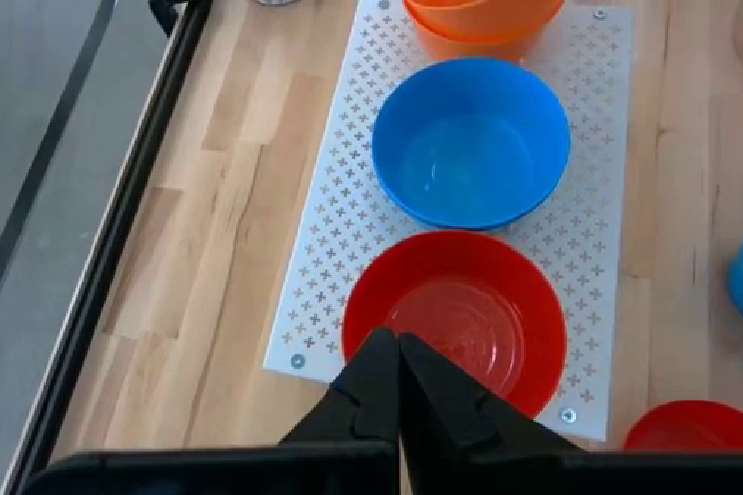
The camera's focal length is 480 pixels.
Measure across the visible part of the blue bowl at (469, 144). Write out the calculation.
Actual span: about 11.9 cm
Edge pixels: (372, 143), (568, 143)
Span in pixels = 568 - 372 = 196 px
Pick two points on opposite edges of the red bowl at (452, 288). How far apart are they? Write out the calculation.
Actual span: about 11.7 cm
Edge pixels: (359, 279), (565, 343)
Span in pixels = sqrt((565 - 359)^2 + (343 - 279)^2) = 216 px
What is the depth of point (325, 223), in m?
0.34
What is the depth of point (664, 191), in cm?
44.5
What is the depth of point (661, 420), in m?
0.37
